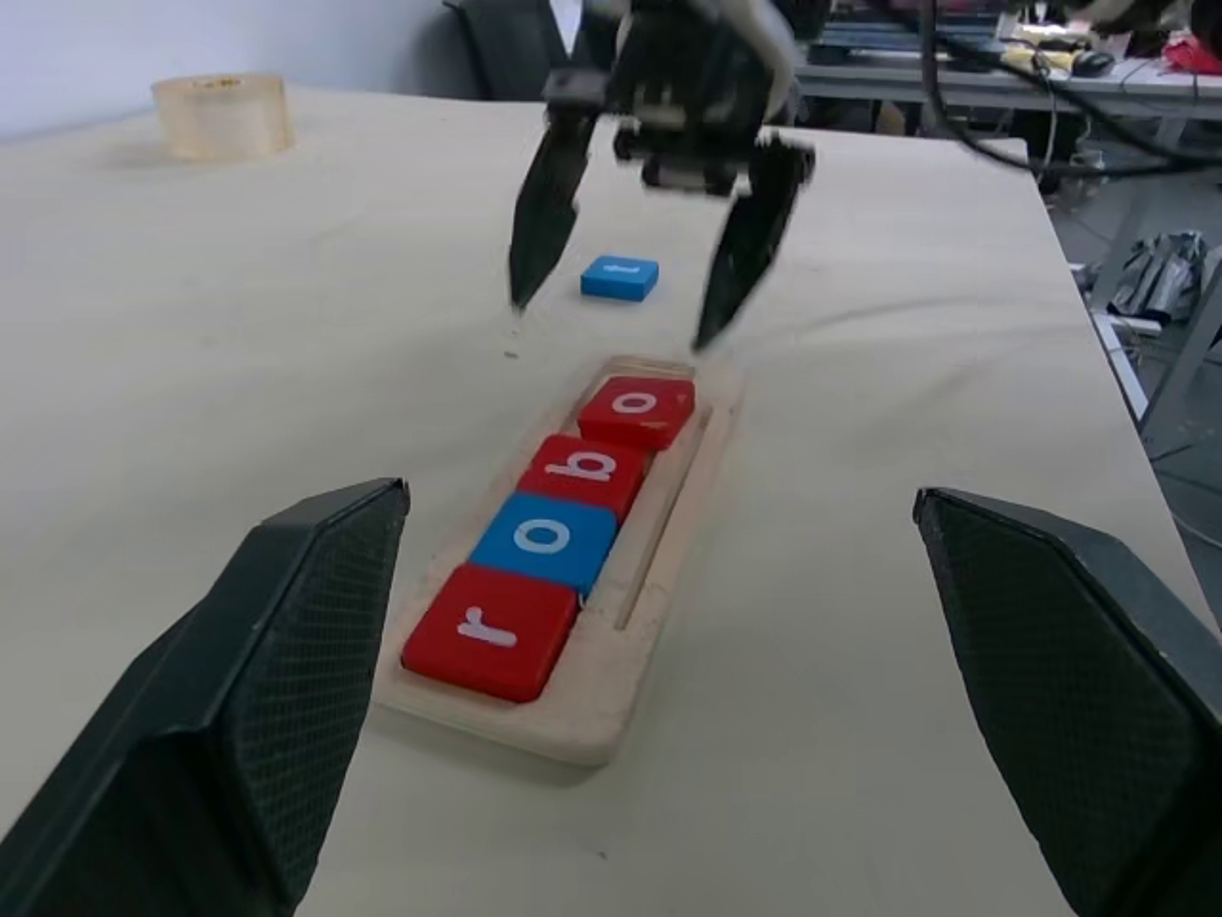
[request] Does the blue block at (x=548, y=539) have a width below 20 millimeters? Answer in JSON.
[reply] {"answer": false}
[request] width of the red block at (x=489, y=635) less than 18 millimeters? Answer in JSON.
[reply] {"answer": false}
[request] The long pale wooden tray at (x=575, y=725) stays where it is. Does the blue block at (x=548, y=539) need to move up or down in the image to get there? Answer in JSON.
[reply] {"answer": "down"}
